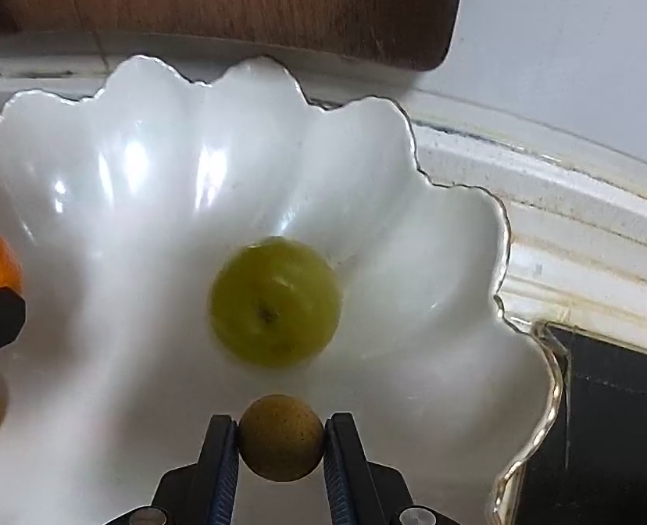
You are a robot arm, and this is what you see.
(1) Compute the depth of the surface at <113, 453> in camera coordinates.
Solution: 16.3 cm
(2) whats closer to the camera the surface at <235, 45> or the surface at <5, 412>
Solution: The surface at <5, 412>
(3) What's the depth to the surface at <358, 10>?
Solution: 14.9 cm
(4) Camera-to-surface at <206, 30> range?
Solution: 17.3 cm
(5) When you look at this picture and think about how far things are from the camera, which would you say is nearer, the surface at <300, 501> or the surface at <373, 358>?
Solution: The surface at <300, 501>
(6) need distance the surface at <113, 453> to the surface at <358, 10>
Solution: 18.6 cm
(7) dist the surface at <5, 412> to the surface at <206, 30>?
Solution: 18.1 cm
